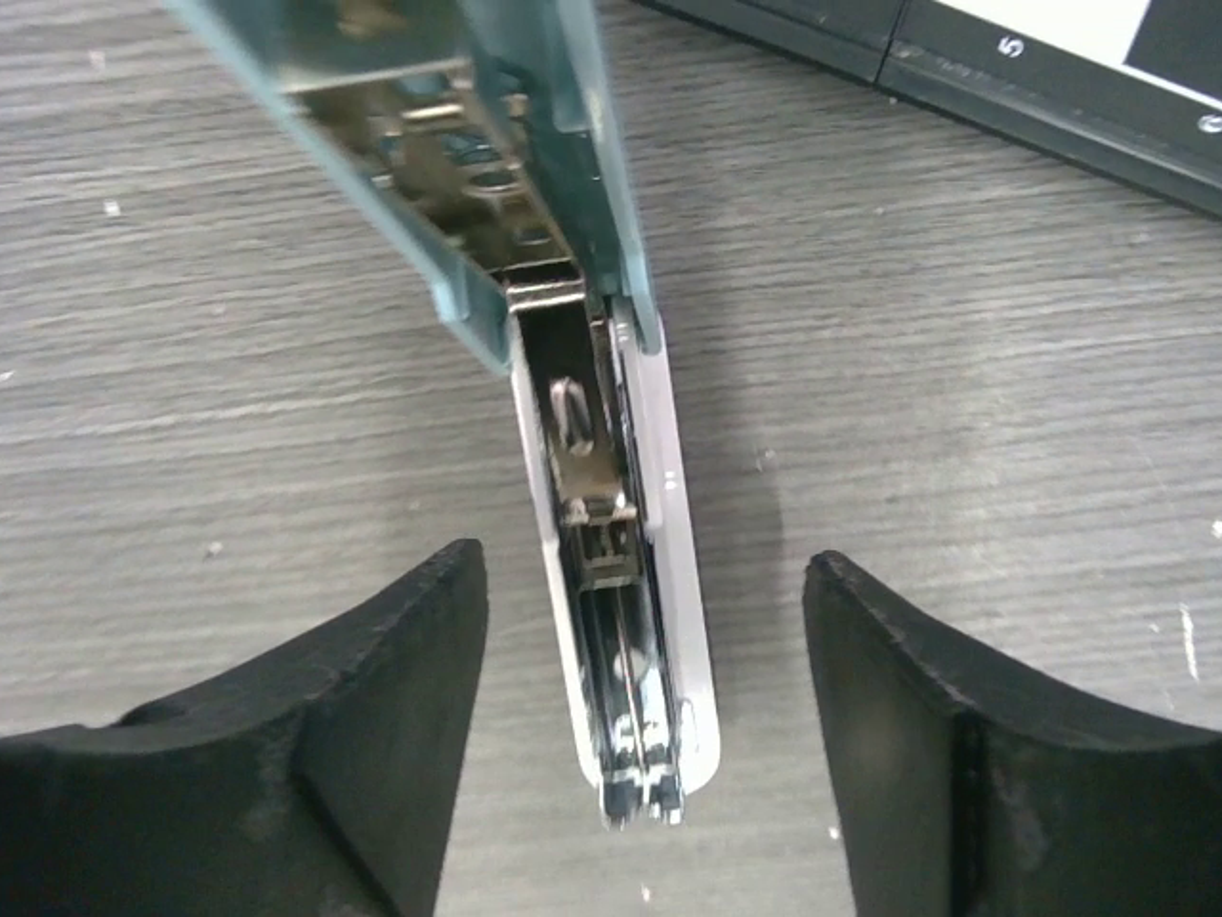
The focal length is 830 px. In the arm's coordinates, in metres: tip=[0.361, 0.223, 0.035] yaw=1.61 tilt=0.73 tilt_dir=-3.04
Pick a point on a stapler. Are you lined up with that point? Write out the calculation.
Stapler: pixel (436, 96)
Where the gripper would land, going straight down: (643, 568)
Gap right in the picture ≈ -0.012 m
Gap up in the picture ≈ 0.061 m
Picture right, in the arm's axes = (cos(yaw), sin(yaw)) = (cos(1.61), sin(1.61)) = (-0.039, 0.999)
Picture up, in the arm's axes = (-sin(yaw), cos(yaw)) = (-0.999, -0.039)
Move = gap right × picture right + gap up × picture up = -0.012 × (-0.039, 0.999) + 0.061 × (-0.999, -0.039) = (-0.060, -0.014) m
Target = tip + move = (0.361, 0.223) + (-0.060, -0.014) = (0.301, 0.209) m
Length of the move = √((-0.060)² + (-0.014)²) = 0.062 m
Lined up (within 0.02 m)? 0.062 ≥ 0.02, so no
